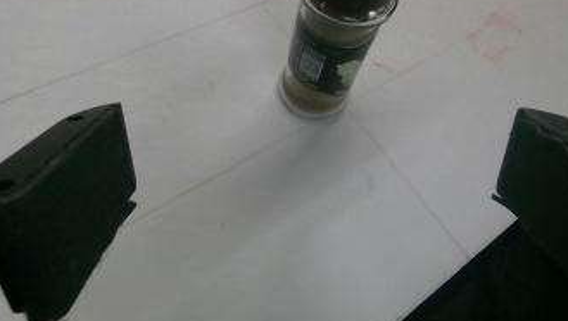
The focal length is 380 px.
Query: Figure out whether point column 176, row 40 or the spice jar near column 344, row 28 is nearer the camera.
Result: the spice jar near column 344, row 28
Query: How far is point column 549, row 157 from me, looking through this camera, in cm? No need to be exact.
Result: about 7 centimetres
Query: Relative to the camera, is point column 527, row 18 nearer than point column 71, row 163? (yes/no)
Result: no
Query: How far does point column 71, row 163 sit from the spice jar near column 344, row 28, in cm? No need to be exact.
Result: about 12 centimetres
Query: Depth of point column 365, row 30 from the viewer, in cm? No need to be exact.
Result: about 15 centimetres
